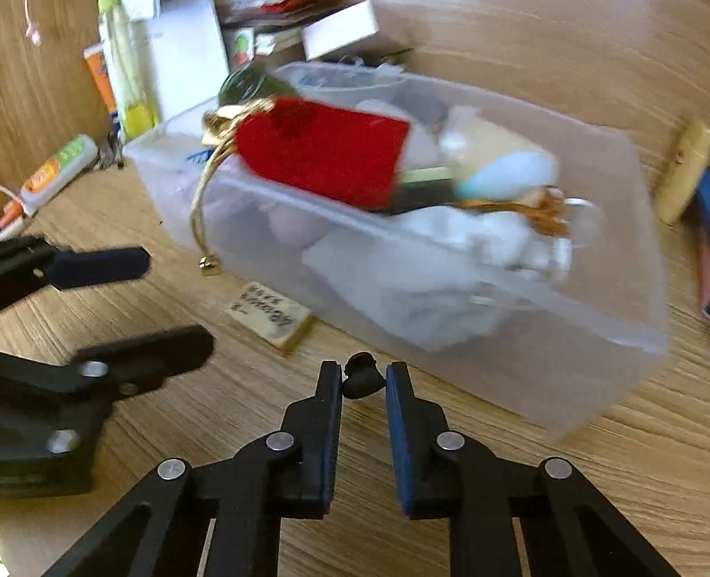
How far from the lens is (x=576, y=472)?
61 mm

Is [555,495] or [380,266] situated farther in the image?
[380,266]

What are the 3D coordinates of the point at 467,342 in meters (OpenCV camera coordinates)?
(0.039, 0.019, 0.117)

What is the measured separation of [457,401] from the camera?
14.1 cm

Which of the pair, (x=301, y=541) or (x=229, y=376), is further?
(x=229, y=376)

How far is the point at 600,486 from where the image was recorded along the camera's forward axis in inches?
4.20

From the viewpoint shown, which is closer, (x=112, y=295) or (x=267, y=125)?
(x=267, y=125)

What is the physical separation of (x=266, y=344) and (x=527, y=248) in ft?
0.397

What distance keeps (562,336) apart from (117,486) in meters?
0.182

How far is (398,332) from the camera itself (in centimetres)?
13.9

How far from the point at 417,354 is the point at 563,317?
0.072 metres

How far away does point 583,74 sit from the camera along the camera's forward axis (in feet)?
0.715

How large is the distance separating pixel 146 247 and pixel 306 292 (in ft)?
0.450

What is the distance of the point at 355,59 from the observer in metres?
0.256

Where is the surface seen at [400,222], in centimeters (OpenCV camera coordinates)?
(1.6, -2.4, 12.5)

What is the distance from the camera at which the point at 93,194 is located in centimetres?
26.8

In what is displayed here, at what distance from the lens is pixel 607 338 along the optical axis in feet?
0.241

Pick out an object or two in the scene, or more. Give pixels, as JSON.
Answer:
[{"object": "clear bin", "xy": [564, 364]}]
